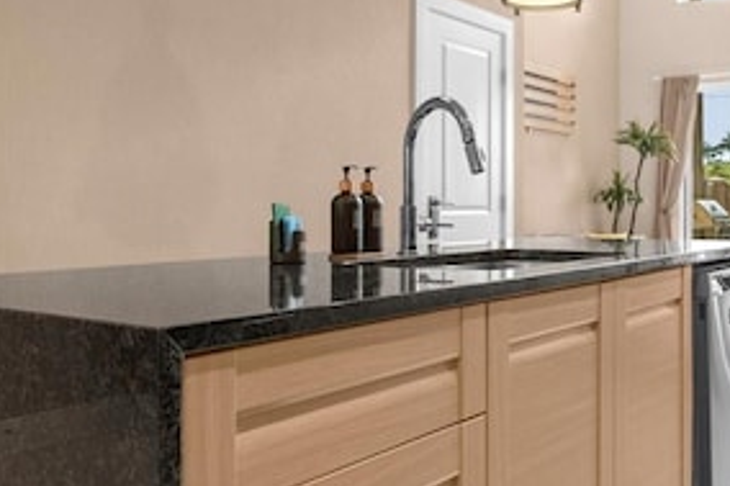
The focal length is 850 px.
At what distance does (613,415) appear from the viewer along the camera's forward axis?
1828 millimetres

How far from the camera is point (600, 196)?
24.4 feet

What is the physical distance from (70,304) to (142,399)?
0.83ft

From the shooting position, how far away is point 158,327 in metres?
0.93

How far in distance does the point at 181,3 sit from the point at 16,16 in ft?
2.00

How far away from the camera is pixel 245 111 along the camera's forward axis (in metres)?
3.35

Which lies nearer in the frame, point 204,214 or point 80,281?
point 80,281

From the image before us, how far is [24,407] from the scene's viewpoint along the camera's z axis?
3.54 feet

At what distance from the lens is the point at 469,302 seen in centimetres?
136

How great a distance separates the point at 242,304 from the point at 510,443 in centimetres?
62

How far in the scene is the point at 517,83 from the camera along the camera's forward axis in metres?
5.17

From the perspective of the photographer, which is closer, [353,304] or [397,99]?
[353,304]

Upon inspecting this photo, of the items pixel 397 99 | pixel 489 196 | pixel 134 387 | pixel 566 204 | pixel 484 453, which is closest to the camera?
pixel 134 387

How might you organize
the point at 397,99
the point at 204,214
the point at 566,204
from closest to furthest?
the point at 204,214, the point at 397,99, the point at 566,204

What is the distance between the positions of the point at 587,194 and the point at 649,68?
1675 mm

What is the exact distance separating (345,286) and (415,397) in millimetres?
207

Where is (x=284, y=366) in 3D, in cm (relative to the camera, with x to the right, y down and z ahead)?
(-9, 15, 105)

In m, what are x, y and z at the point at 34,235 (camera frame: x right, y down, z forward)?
(-0.97, -0.03, 2.72)

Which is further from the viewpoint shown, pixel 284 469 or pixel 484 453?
pixel 484 453

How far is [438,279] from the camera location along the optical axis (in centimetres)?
149

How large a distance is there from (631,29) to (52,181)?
671cm

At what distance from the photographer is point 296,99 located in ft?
11.7

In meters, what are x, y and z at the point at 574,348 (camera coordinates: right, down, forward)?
(0.43, 0.21, 1.68)
